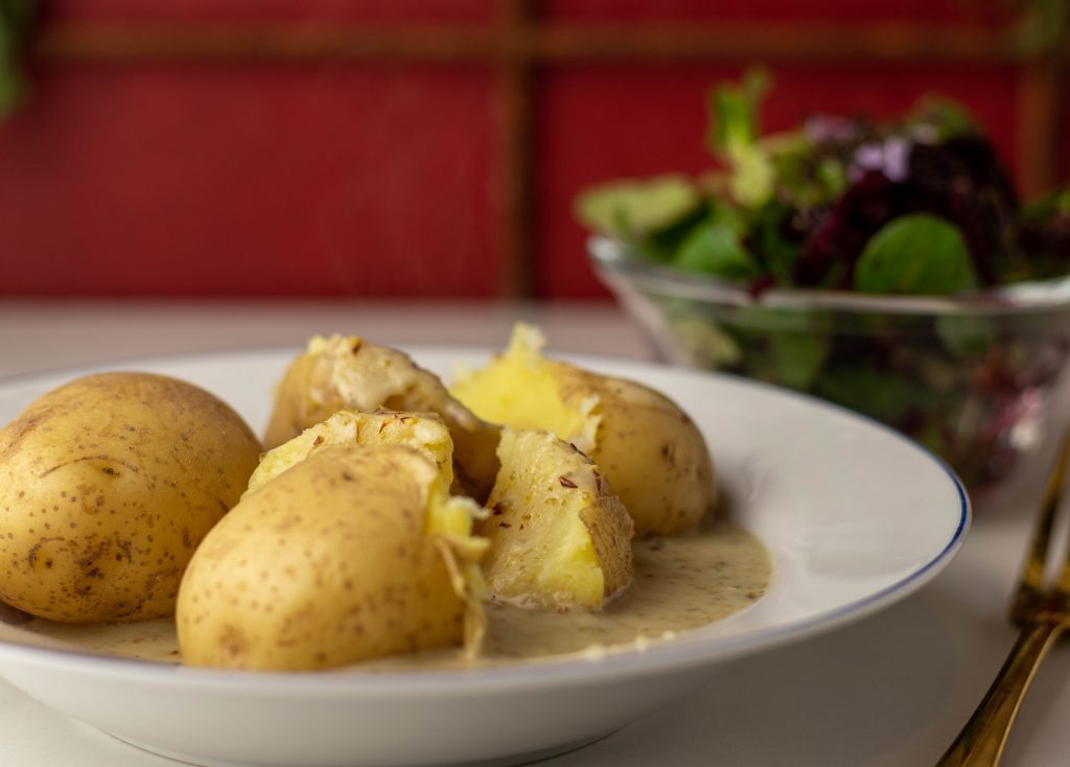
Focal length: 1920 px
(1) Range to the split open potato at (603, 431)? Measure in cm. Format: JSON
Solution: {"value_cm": 45.1}
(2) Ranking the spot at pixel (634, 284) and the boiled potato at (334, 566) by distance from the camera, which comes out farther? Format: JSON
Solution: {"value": "spot at pixel (634, 284)"}
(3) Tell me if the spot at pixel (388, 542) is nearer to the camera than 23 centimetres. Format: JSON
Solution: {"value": false}
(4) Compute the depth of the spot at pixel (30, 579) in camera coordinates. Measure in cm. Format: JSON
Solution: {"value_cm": 39.1}
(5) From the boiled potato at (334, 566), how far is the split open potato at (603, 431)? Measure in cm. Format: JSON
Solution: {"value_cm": 11.7}
